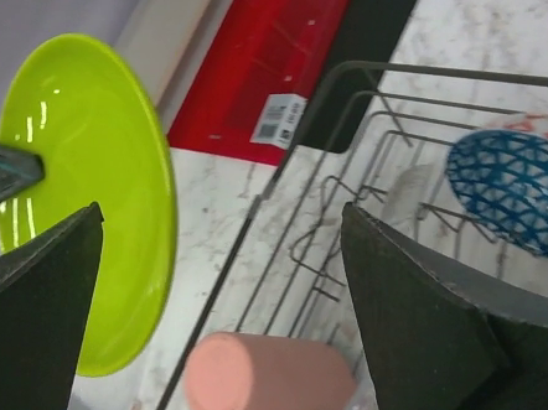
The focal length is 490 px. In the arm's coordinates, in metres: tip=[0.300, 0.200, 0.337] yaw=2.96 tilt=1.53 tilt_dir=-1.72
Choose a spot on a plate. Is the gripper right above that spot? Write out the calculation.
Plate: at (98, 186)
Where the gripper would land: (497, 384)
Error right in the image ≈ -0.086 m
Error up in the image ≈ 0.053 m
Image right, in the arm's axes = (cos(yaw), sin(yaw)) = (cos(2.96), sin(2.96)) = (-0.984, 0.181)
Image up, in the arm's axes = (-sin(yaw), cos(yaw)) = (-0.181, -0.984)
Move = error right × image right + error up × image up = -0.086 × (-0.984, 0.181) + 0.053 × (-0.181, -0.984) = (0.075, -0.068) m
Goal = tip + move = (0.300, 0.200) + (0.075, -0.068) = (0.375, 0.132) m
Distance to move = √(0.075² + (-0.068)²) = 0.101 m
Lined up (within 0.02 m)? 0.101 ≥ 0.02, so no
